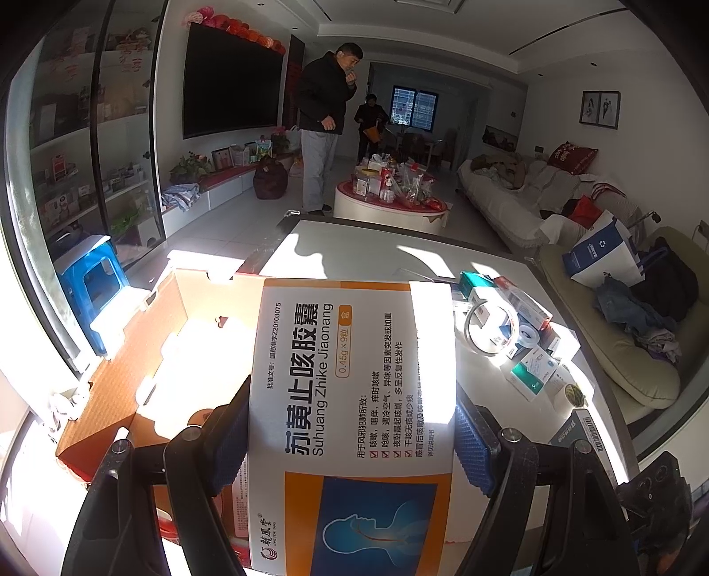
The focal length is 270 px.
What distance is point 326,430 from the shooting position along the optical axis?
3.36 inches

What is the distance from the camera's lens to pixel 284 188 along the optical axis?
248.1cm

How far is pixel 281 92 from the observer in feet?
8.815

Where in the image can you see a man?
[326, 129]

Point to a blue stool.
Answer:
(89, 284)

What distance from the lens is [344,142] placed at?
434.7 cm

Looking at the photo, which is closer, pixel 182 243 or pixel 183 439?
pixel 183 439

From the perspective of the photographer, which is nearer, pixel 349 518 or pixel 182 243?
pixel 349 518

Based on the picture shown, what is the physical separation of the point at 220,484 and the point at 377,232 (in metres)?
0.646

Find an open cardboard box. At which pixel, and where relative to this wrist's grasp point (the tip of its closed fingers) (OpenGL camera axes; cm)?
[133,355], offset (-23.3, -1.9, -9.0)

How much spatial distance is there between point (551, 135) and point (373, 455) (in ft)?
12.637

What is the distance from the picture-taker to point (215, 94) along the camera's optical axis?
1.554 meters

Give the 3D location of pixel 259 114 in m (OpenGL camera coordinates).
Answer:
(-1.028, 2.158, -2.390)

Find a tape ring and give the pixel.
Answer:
(488, 328)

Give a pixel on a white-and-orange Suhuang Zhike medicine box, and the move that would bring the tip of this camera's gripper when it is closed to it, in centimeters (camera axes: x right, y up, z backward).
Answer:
[355, 390], offset (0.2, 0.5, 4.0)

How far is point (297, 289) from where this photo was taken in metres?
0.105

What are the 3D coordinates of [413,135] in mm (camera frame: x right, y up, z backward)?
(1319, 3544, -4774)

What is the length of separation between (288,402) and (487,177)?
3521 mm

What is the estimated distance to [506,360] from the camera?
0.361 m

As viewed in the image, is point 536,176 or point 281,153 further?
point 281,153

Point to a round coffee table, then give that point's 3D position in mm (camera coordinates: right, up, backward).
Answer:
(390, 200), at (237, 616, -1496)

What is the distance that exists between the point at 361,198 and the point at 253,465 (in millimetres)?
1555

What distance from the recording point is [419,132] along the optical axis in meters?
4.844
